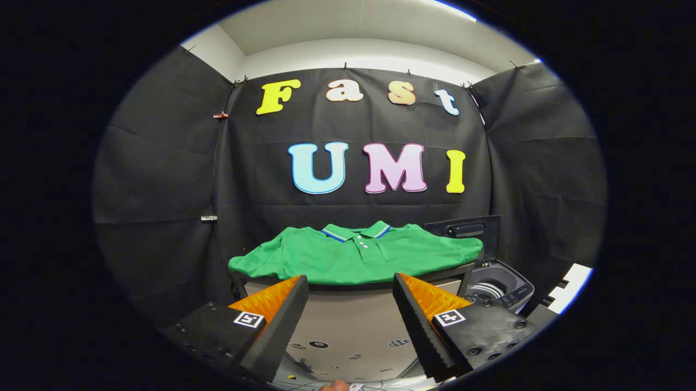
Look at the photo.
Q1. Along the viewing direction, how far away is the surface at (354, 100)?
a. 4.363 meters
b. 0.910 meters
c. 1.992 meters
d. 9.556 meters
A1. b

Q2. What's the distance from my viewpoint to the surface at (221, 302)?
a. 0.778 meters
b. 2.365 meters
c. 1.632 meters
d. 1.127 meters
A2. a

Q3. What's the length of the vector from the surface at (433, 145) to the surface at (358, 74)?
a. 0.751 meters
b. 0.506 meters
c. 1.114 meters
d. 1.654 meters
A3. a

Q4. Please tell me the depth of the surface at (433, 145) as seen from the camera.
a. 1.550 meters
b. 0.962 meters
c. 2.498 meters
A4. b

Q5. Checking: how far is the surface at (412, 206) from my camera right now?
a. 3.715 meters
b. 7.259 meters
c. 1.901 meters
d. 0.973 meters
A5. d

